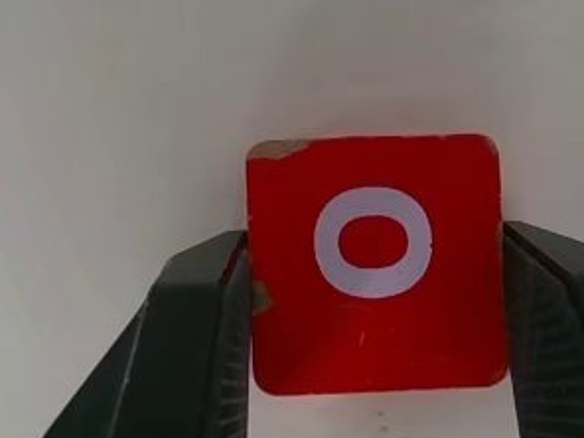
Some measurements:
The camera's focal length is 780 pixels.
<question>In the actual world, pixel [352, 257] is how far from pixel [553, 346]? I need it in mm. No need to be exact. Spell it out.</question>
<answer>Twenty-seven millimetres.</answer>
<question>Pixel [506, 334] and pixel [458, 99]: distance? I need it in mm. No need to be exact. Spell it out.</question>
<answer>Thirty-five millimetres.</answer>
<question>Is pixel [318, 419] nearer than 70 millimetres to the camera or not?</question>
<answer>No.</answer>
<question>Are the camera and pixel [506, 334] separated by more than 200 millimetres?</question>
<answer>No.</answer>
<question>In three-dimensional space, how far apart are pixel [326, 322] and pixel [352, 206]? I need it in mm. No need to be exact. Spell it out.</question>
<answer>Fourteen millimetres.</answer>
